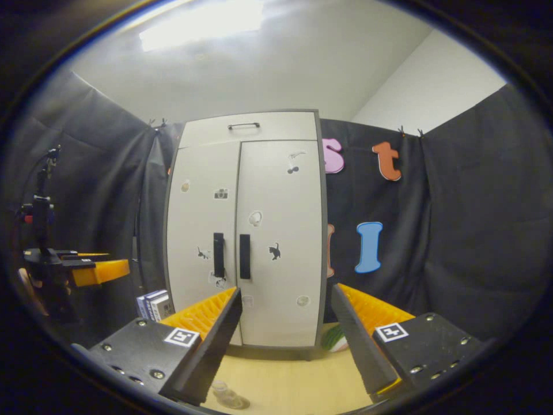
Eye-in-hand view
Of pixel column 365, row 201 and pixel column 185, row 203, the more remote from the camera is pixel column 365, row 201.
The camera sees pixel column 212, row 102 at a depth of 76.8 inches.
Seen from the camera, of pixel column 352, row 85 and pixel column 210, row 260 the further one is pixel column 352, row 85.
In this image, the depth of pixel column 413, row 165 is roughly 37.0 inches.
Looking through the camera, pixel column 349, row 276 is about 34.3 inches away.
